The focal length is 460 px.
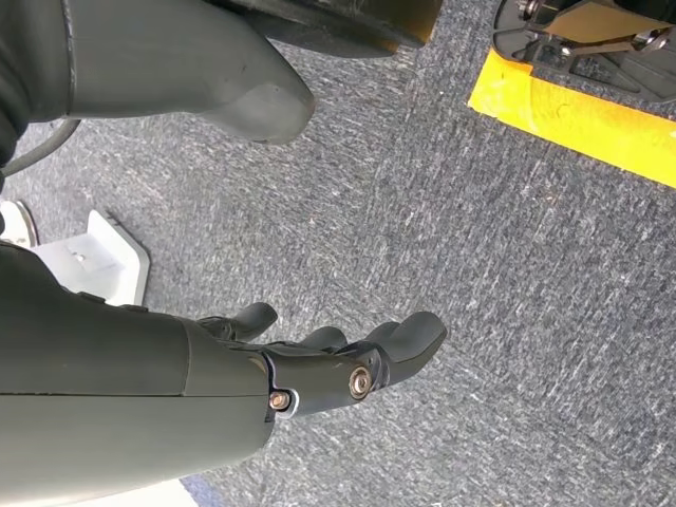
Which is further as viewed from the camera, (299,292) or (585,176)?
(299,292)

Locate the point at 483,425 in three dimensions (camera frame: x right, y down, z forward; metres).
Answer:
(0.161, 0.191, 0.508)

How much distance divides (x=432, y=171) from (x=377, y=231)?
0.10 meters

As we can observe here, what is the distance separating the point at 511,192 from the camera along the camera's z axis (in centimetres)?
46.5

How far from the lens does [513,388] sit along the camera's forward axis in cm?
48.5

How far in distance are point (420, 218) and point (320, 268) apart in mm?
156

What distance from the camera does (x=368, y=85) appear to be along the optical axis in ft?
1.77

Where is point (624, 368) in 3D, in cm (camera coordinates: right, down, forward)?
(26.6, 10.7, 42.7)

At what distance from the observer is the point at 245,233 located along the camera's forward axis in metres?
0.67

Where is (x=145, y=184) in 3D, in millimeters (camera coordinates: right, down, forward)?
(-336, -120, 779)

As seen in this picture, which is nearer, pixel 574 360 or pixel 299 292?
pixel 574 360

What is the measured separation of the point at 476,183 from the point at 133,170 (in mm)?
600

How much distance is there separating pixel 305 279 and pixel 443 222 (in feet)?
0.68

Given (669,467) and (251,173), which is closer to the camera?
(669,467)

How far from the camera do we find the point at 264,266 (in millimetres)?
651

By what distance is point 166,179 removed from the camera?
749 millimetres

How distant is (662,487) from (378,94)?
0.48 meters

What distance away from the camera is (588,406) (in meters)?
0.45

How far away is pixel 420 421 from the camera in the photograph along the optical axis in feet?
1.80

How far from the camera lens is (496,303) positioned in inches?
19.10

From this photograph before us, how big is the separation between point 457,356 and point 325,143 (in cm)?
30.3
